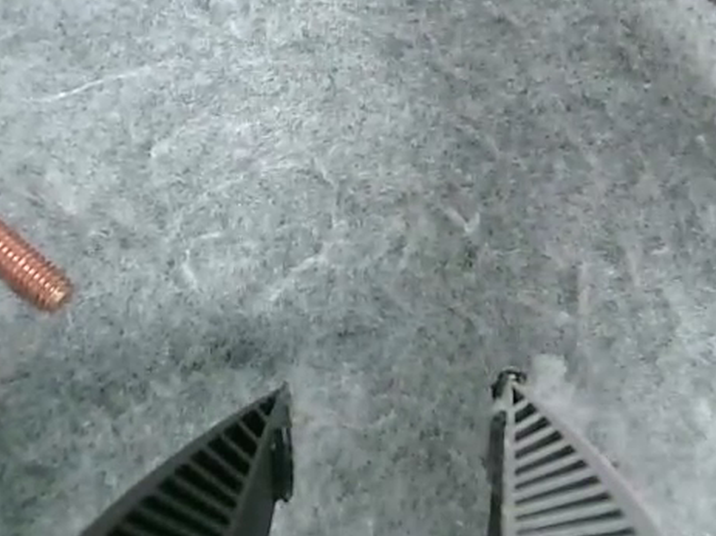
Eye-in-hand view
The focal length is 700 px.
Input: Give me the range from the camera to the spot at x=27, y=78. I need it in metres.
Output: 0.177 metres.
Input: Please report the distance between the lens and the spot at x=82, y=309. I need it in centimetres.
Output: 16.2 centimetres.
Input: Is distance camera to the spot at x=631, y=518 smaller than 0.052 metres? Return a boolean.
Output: False
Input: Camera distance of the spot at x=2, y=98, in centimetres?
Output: 17.3 centimetres.
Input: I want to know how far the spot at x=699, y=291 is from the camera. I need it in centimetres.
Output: 20.9 centimetres.
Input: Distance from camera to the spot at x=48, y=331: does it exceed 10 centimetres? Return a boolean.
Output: True
